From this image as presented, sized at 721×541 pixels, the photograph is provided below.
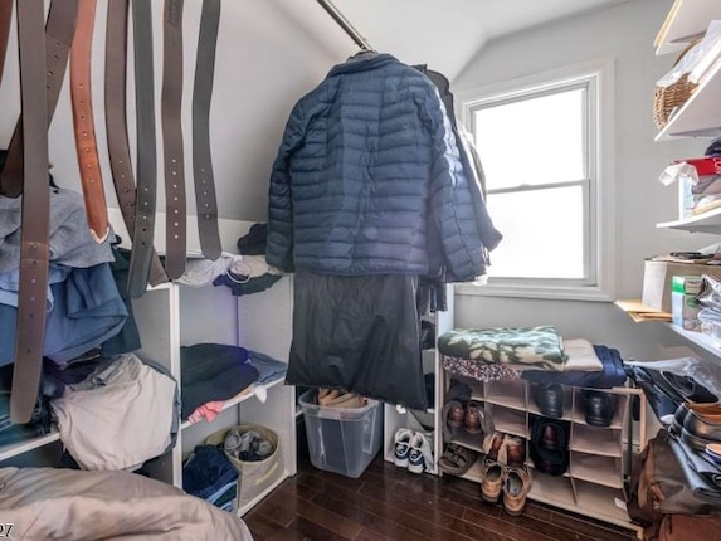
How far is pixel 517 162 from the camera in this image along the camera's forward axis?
2.16 m

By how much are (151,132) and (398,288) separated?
2.51ft

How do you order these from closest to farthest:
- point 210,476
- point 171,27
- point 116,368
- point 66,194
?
point 171,27
point 66,194
point 116,368
point 210,476

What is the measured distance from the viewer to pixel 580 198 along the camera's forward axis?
2.00 m

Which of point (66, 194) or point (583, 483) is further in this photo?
point (583, 483)

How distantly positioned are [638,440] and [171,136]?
7.23 ft

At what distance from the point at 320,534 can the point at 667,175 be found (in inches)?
71.1

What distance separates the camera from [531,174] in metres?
2.12

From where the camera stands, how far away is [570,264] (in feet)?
6.71

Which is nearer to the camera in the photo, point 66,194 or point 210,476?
point 66,194

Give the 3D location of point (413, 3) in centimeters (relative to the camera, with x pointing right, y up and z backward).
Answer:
(21, 107, -144)

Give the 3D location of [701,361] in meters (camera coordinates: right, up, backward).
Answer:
(1.20, -0.32, -1.31)

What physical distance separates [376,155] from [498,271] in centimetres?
140

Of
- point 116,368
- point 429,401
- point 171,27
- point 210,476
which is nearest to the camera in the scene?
point 171,27

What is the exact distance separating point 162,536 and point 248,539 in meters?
0.24

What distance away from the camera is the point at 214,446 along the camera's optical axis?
1676 millimetres

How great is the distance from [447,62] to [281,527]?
2386 millimetres

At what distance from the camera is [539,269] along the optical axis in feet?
6.97

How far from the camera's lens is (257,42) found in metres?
1.21

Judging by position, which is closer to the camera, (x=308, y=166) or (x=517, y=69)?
(x=308, y=166)

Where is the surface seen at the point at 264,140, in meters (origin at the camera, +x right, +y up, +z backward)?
(-0.42, 0.57, -1.54)

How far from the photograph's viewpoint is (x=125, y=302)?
99 cm

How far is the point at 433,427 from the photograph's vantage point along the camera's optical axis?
2.00 metres
